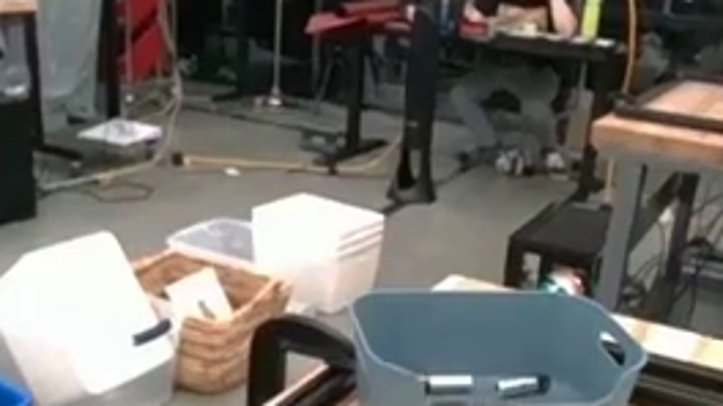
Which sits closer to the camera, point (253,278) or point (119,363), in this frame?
Closer: point (119,363)
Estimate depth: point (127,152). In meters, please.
It's 4.3 meters away.
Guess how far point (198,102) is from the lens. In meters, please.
About 5.4 meters from the camera.
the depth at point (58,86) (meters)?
The depth is 4.5 meters.
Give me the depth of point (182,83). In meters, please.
The depth is 5.5 meters.
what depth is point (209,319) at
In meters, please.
That's 2.3 meters.
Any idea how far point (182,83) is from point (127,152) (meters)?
It comes to 1.3 meters.
